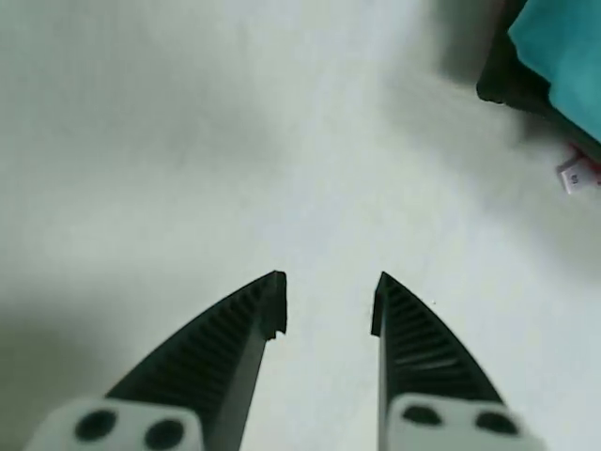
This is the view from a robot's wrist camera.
**I want to know how far the small white tag at (x=575, y=176) is from the camera.**
About 208 millimetres

**I want to know how far the teal shirt at (x=563, y=46) is from the camera.**
About 142 millimetres

**I want to know how far the surface at (x=507, y=367) is from the camera.**
About 215 millimetres

**I want to know how far the surface at (x=406, y=162) is from the camera.**
About 194 millimetres

**I want to know how far the surface at (x=392, y=307) is from the camera.**
About 114 millimetres

**I want to know how far the surface at (x=212, y=266) is from the camera.**
About 184 millimetres

**Report the depth value at the surface at (x=250, y=198).**
About 184 millimetres

**Does the surface at (x=248, y=138) sit beyond the 400 millimetres mark from the camera? Answer yes or no.**
No

